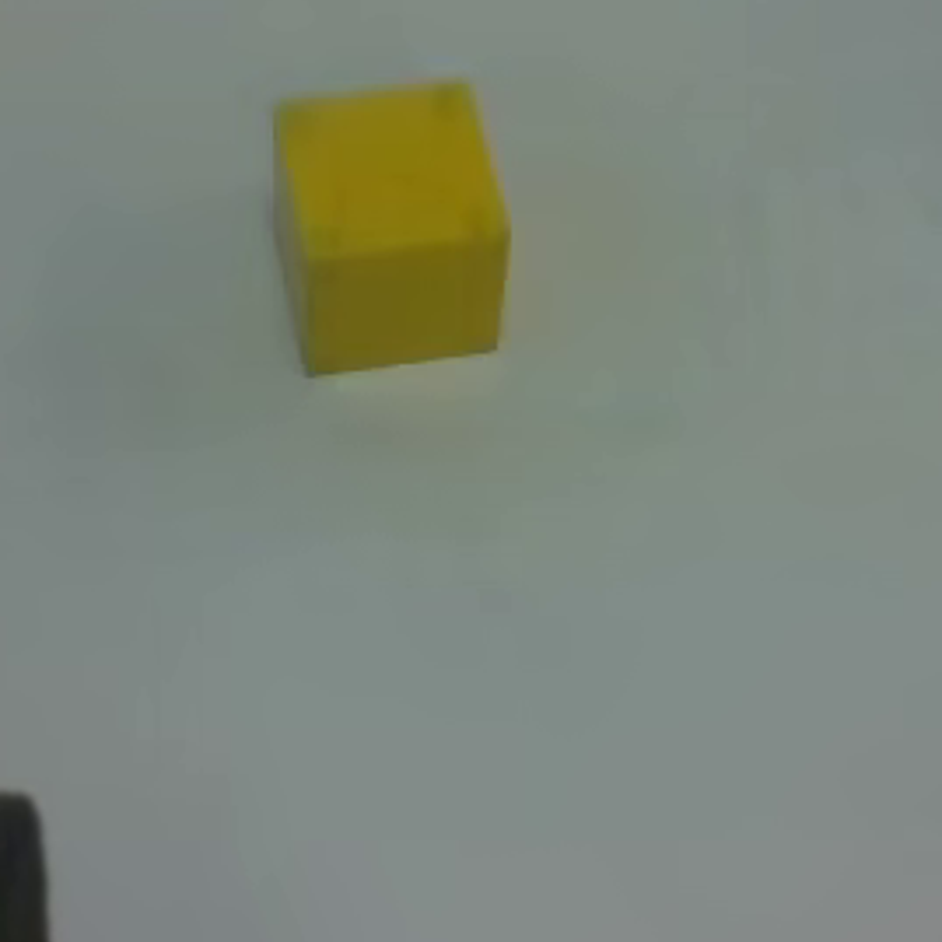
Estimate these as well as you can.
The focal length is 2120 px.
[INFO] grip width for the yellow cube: 1.8 inches
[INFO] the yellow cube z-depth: 15.6 inches
